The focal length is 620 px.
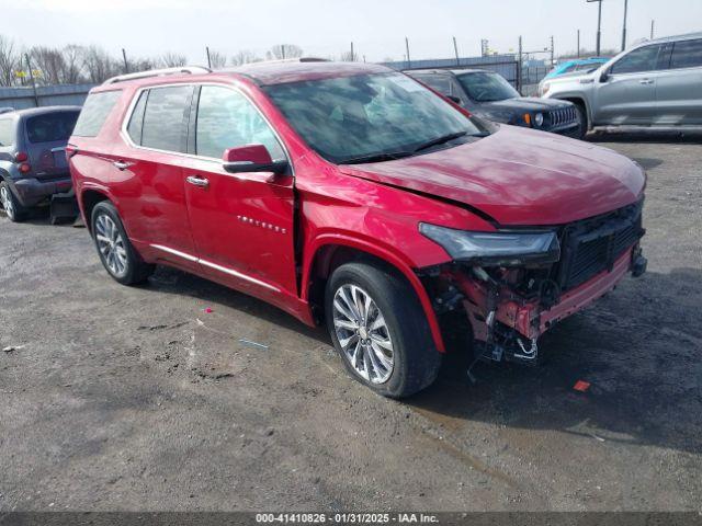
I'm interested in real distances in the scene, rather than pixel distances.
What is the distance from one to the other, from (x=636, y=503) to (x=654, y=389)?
100 centimetres

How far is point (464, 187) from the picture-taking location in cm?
321

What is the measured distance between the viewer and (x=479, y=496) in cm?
283

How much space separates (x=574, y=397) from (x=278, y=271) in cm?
196

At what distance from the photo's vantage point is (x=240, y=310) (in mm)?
5211

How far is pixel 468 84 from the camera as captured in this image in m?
10.4

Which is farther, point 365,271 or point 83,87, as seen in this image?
point 83,87

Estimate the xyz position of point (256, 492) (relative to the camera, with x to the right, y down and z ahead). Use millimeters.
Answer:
(-454, 1099, 2971)

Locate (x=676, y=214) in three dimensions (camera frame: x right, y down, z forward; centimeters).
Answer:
(359, -54, 685)

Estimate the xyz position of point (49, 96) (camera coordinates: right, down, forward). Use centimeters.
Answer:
(-1105, -610, 2278)

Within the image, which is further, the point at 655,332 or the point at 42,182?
the point at 42,182

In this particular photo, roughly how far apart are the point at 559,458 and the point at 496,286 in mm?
889

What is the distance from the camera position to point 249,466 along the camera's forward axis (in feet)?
10.4

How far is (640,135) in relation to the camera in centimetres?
1248

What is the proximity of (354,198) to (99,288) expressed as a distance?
12.2 feet

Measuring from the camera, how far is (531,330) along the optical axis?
316cm

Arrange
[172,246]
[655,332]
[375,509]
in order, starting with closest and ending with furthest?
[375,509]
[655,332]
[172,246]

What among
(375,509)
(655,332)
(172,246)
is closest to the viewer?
(375,509)

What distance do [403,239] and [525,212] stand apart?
0.62 metres

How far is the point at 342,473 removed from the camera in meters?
3.07

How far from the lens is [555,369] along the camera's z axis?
3.80m

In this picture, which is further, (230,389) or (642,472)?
(230,389)

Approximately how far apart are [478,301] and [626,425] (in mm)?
1001
